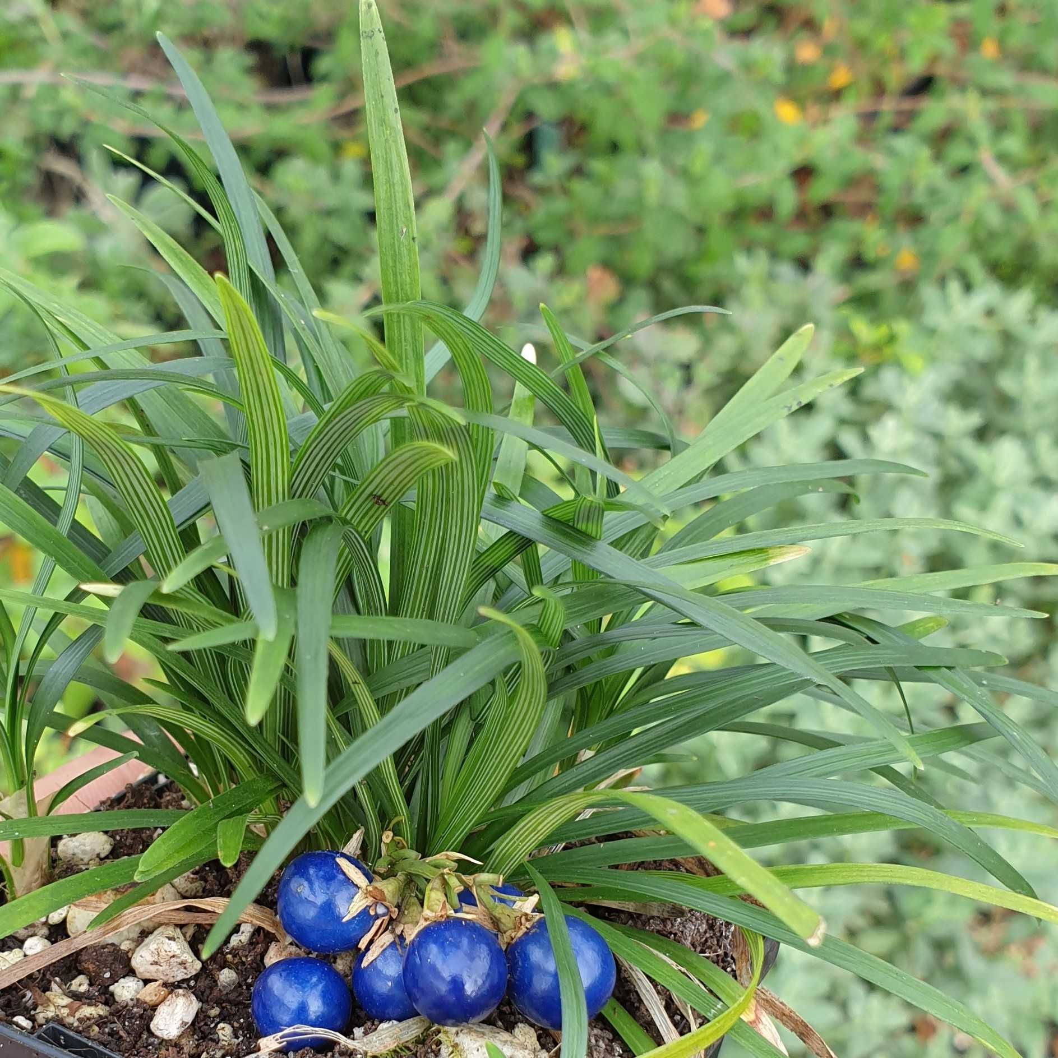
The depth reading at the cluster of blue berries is 5.3 inches.
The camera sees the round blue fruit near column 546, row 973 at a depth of 5.4 inches.
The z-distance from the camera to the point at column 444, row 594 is 5.4 inches.
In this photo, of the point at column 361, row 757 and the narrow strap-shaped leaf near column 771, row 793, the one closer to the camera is the point at column 361, row 757.
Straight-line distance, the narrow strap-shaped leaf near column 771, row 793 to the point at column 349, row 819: 1.7 inches.
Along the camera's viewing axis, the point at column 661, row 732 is 5.8 inches out.
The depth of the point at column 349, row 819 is 6.0 inches.
